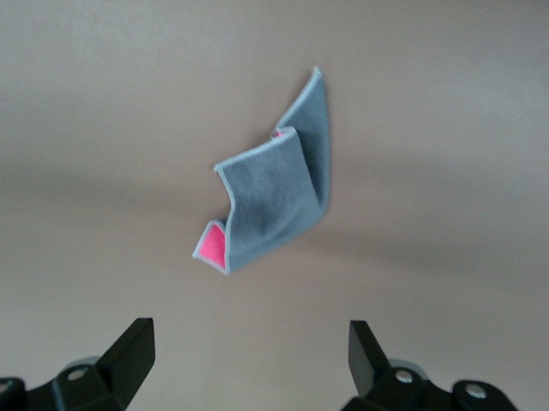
From where the picture was taken, point (45, 46) is about 0.357 metres away.
Between point (215, 314) and point (347, 24), the one lying at greater depth is point (215, 314).
The distance between the lens and point (196, 89) is 0.365 metres.
In this image, the depth of point (125, 177) is roughly 0.402 metres.
Between point (501, 245) and point (347, 24), the distance is 0.320 metres.
The depth of point (364, 137) is 0.374 metres.
Judging by eye, point (501, 245) is 0.407 metres from the camera.
